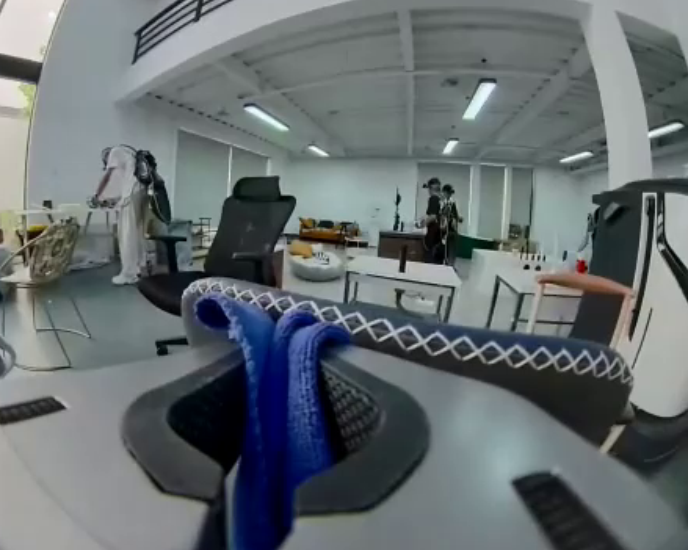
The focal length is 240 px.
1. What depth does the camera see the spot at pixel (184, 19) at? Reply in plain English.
Roughly 4 ft from the viewpoint.
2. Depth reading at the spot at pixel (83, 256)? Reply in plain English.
About 6 ft from the camera.
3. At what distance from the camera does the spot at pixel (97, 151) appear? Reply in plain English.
Its depth is about 6 ft.
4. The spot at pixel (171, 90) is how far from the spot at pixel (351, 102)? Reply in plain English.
Roughly 9 ft.
